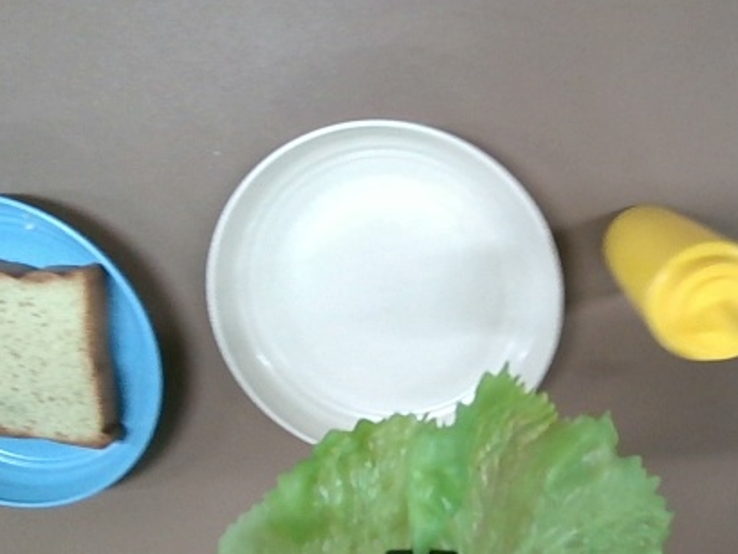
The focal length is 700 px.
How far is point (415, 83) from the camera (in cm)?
38.2
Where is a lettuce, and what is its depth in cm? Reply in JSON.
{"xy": [556, 522], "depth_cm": 16.2}
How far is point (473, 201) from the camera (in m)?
0.388
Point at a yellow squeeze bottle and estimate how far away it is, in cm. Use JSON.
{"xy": [701, 287], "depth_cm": 25.6}
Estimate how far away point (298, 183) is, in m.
0.388
